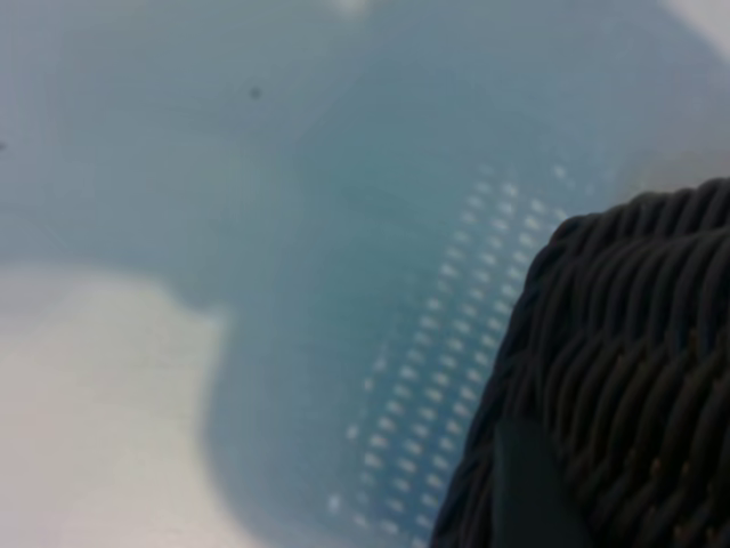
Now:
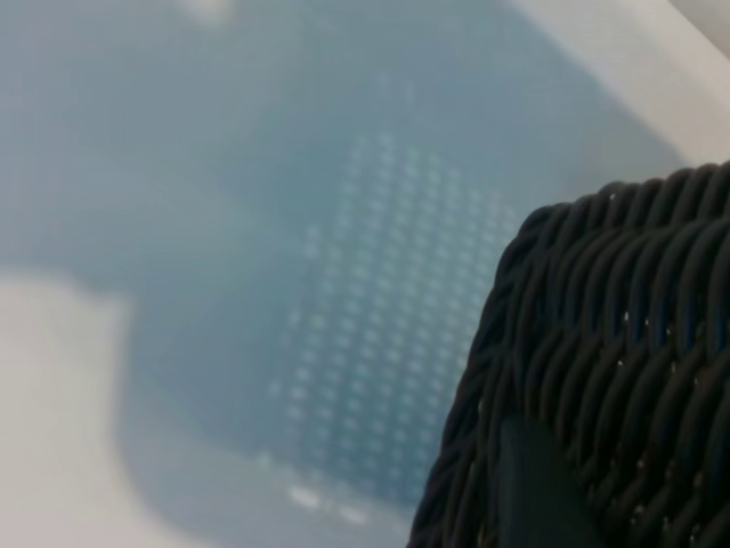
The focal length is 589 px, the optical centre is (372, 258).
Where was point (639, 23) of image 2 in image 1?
out of view
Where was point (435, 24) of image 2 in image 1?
out of view
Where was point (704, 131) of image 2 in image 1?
out of view
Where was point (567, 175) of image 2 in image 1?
out of view
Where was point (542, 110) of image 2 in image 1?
out of view
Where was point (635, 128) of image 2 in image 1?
out of view
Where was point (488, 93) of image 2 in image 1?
out of view
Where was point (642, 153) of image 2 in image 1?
out of view
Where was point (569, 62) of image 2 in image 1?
out of view
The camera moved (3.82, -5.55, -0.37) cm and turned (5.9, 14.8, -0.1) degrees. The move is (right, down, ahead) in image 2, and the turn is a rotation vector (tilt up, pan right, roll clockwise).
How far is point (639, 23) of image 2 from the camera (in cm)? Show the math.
In image 1: out of view, so can't triangulate
Depth ≈ 32.6 cm
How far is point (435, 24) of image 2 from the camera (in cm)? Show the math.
In image 1: out of view, so can't triangulate
Depth ≈ 27.7 cm
